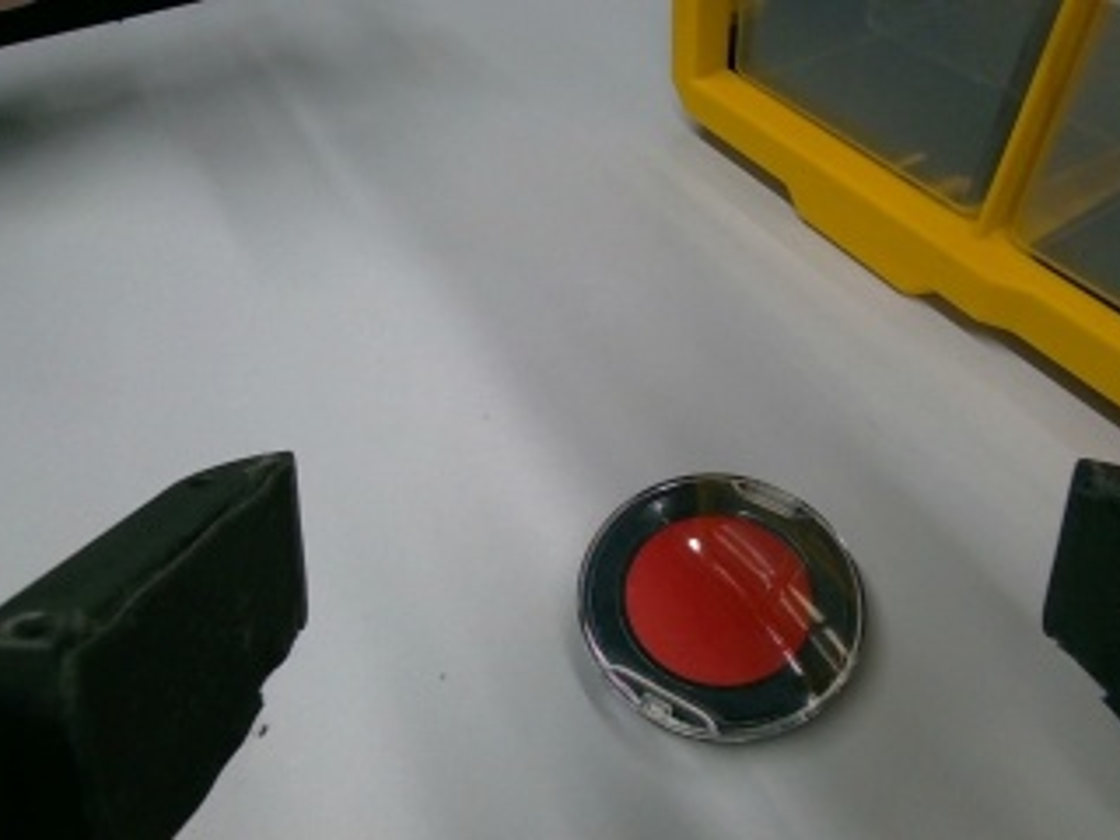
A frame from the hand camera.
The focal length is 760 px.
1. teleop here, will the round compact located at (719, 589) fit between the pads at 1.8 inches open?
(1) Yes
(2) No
(2) No
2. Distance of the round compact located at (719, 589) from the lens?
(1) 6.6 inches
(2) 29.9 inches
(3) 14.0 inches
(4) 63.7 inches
(1) 6.6 inches
